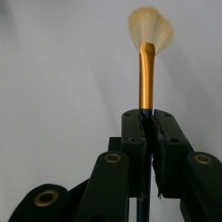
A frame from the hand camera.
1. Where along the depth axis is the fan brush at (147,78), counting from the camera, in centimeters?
Maybe 8.9cm.
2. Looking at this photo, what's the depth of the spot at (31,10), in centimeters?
23.4cm or so.
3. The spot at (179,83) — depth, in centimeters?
Estimated at 17.4cm.
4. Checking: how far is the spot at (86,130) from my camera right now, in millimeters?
The depth is 175mm.
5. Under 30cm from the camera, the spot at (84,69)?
yes
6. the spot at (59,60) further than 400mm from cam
no
